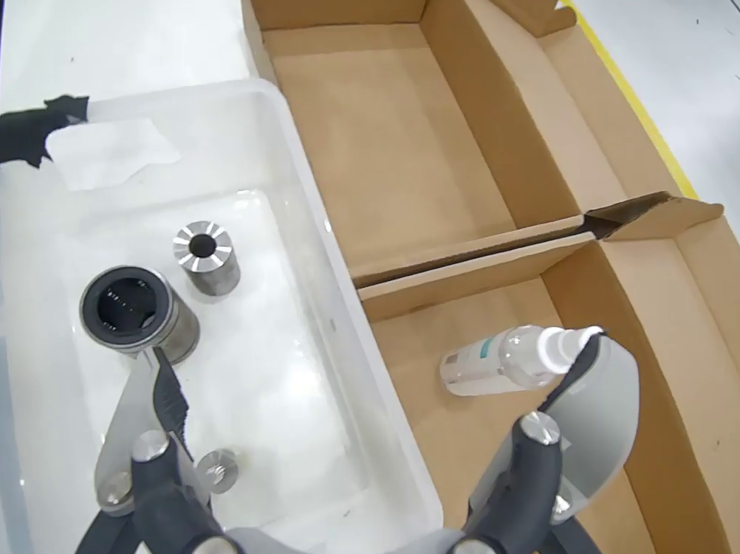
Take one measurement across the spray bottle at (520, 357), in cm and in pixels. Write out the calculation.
Real size: about 3.9 cm
Edge pixels: (517, 326), (525, 390)
Size in pixels = sqrt((525 - 517)^2 + (390 - 326)^2) = 64 px
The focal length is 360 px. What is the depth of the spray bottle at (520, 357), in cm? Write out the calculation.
Distance from the camera = focal length * real size / size in pixels = 360 * 3.9 / 64 = 21.9 cm
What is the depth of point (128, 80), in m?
0.318
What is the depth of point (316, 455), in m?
0.264
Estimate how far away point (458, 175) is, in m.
0.355
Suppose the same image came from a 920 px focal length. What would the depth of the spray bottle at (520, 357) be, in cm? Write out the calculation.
Distance from the camera = focal length * real size / size in pixels = 920 * 3.9 / 64 = 56.1 cm
